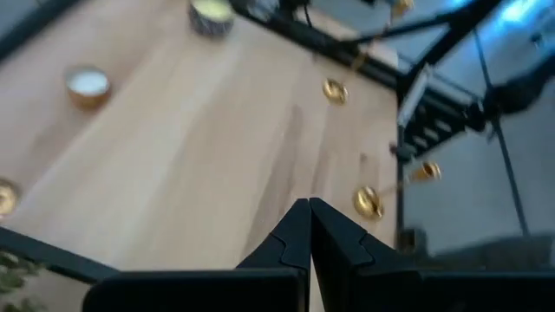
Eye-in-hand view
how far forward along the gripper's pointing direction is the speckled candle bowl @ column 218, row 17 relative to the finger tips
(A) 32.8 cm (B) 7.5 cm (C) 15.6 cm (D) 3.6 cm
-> A
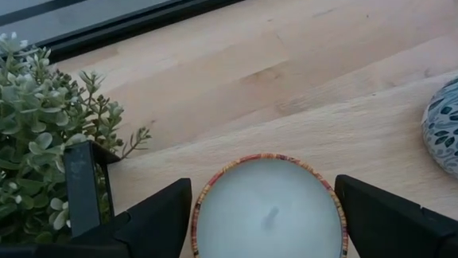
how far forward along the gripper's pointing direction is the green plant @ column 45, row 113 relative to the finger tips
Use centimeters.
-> 2.1 cm
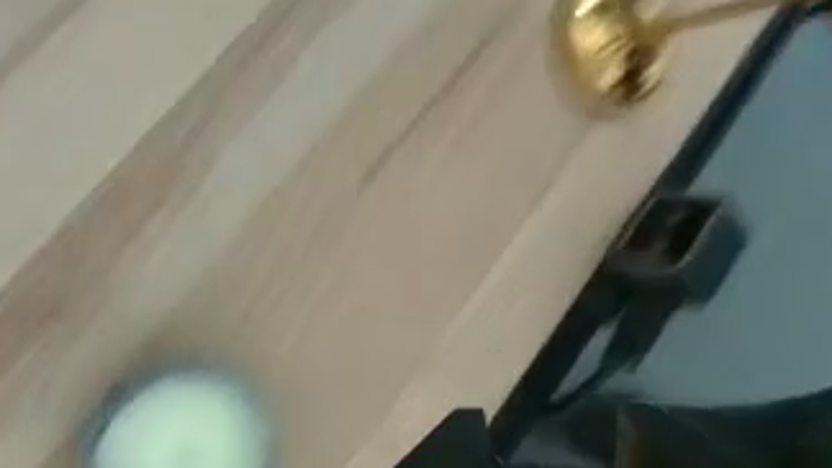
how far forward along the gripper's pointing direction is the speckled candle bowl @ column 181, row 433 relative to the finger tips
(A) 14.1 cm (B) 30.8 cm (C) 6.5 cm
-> A
